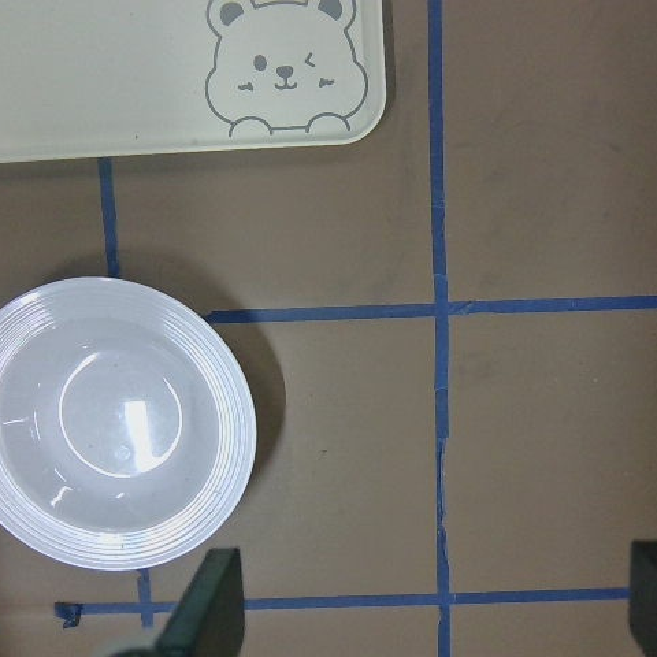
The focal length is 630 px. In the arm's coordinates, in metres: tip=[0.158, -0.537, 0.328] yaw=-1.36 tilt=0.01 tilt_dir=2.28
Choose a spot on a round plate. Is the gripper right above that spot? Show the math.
Round plate: pixel (103, 409)
Going straight down, the gripper lands at: (406, 362)
Gap right in the picture: about -0.234 m
Gap up in the picture: about -0.033 m
Picture right, in the arm's axes = (cos(yaw), sin(yaw)) = (cos(-1.36), sin(-1.36)) = (0.209, -0.978)
Picture up, in the arm's axes = (-sin(yaw), cos(yaw)) = (0.978, 0.209)
Move = gap right * picture right + gap up * picture up = -0.234 * (0.209, -0.978) + (-0.033) * (0.978, 0.209) = (-0.081, 0.222) m
New position = tip + move = (0.158, -0.537) + (-0.081, 0.222) = (0.077, -0.315) m
Length of the move = sqrt((-0.081)^2 + 0.222^2) = 0.236 m
Lined up (within 0.02 m)? 0.236 >= 0.02, so no
